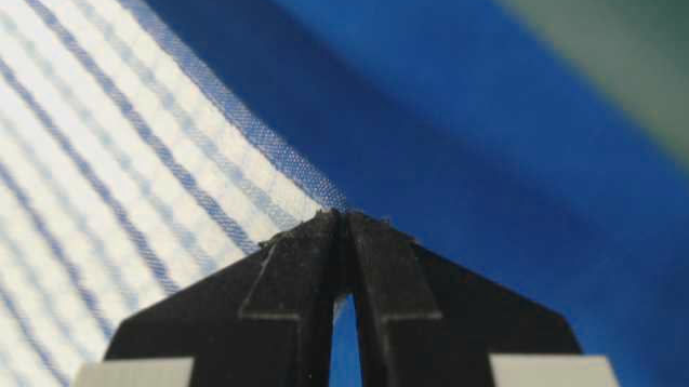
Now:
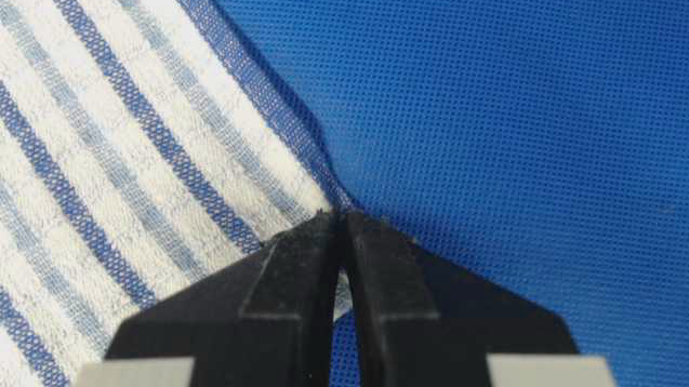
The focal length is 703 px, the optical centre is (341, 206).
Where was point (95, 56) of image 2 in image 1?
[111, 277]
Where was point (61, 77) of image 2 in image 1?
[88, 293]
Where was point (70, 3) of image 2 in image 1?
[94, 243]
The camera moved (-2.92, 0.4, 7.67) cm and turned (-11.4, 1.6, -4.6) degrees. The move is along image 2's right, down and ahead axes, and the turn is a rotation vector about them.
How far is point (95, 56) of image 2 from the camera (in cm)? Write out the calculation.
In image 1: (111, 277)
Lens distortion: small
Corrected for the turn = (111, 277) rotated by (11.4, -1.6, 4.6) degrees = (89, 117)
Parallax in y = 117 - 56 = 61 px
Pixels from centre = 117 - 206 = -89 px
Depth = (focal length * move down - pixels from centre * move ahead) / parallax = (703 * 0.4 - (-89) * 7.67) / 61 = (281.2 - (-682.63)) / 61 = 963.83 / 61 = 15.8 cm
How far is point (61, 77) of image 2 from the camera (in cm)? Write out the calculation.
In image 1: (88, 293)
Lens distortion: small
Corrected for the turn = (88, 293) rotated by (11.4, -1.6, 4.6) degrees = (65, 131)
Parallax in y = 131 - 77 = 54 px
Pixels from centre = 131 - 206 = -75 px
Depth = (focal length * move down - pixels from centre * move ahead) / parallax = (703 * 0.4 - (-75) * 7.67) / 54 = (281.2 - (-575.25)) / 54 = 856.45 / 54 = 15.9 cm
